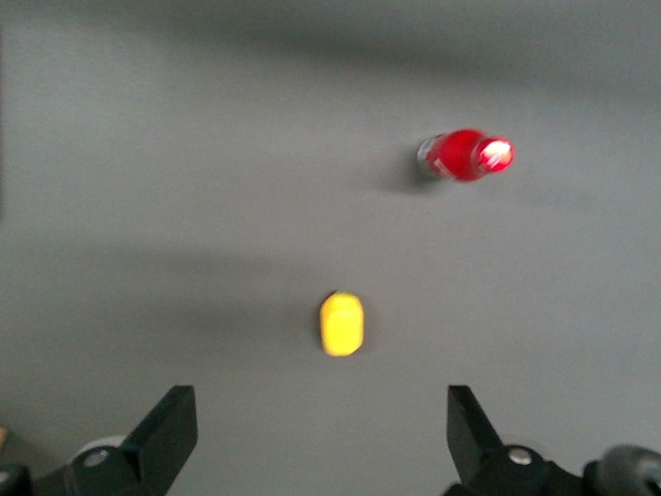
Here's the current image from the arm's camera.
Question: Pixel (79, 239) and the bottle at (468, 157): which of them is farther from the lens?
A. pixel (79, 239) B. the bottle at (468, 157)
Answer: A.

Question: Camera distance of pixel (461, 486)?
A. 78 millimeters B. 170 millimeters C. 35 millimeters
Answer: A.

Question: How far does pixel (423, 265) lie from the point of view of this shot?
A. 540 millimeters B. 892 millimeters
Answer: A.

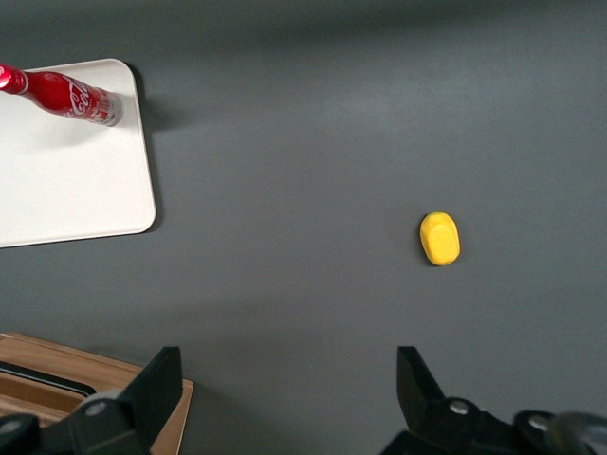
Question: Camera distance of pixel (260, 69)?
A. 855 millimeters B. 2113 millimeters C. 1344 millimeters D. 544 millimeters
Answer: D.

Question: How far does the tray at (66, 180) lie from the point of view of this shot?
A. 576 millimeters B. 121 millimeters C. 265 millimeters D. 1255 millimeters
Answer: A.

